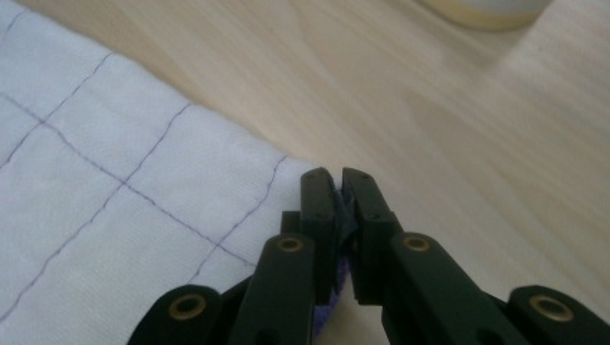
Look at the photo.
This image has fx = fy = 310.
Q: distance camera the point at column 167, row 66
A: Approx. 147 millimeters
Q: Pick the nearer of the point at column 84, row 88 and the point at column 315, row 177.
A: The point at column 315, row 177
Q: distance the point at column 84, row 88 and the point at column 315, row 177
A: Approx. 123 millimeters
Q: What's nearer the camera in this picture, the point at column 137, row 269 or the point at column 354, row 214?
A: The point at column 354, row 214
Q: The point at column 354, row 214 is how far from the point at column 137, row 269?
A: Approx. 82 millimeters
Q: What is the distance between the camera and the point at column 308, row 138?
A: Approx. 132 millimeters
Q: Tell me the distance between the camera and the point at column 403, row 72.
A: Approx. 142 millimeters
Q: Measure the point at column 167, row 66 to the point at column 308, row 138, straight line.
A: Approx. 77 millimeters
